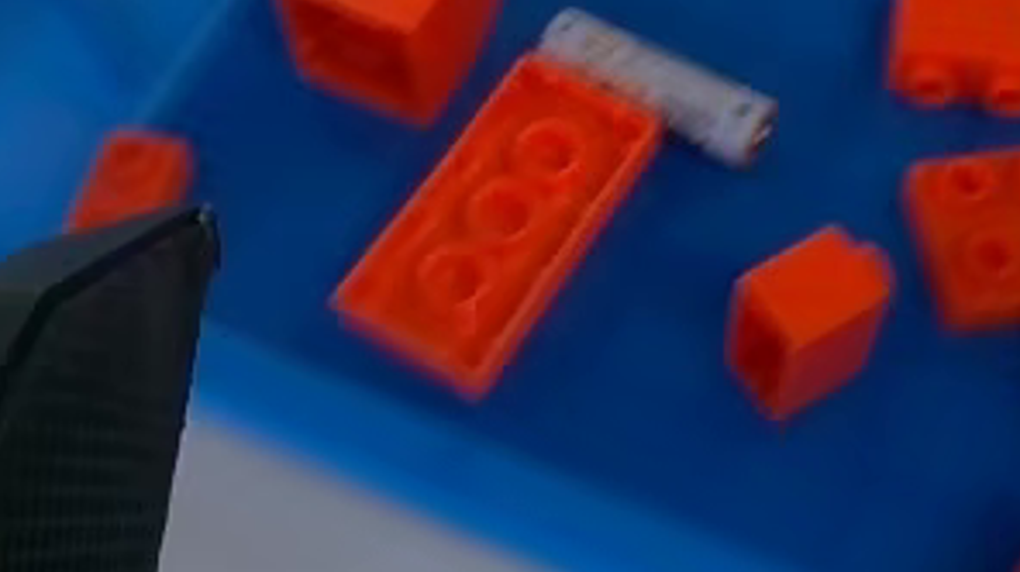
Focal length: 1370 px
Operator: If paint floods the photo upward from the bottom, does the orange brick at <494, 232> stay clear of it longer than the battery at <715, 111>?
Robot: no
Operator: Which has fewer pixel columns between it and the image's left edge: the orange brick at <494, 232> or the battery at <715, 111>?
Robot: the orange brick
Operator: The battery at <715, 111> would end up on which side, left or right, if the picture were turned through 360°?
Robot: right
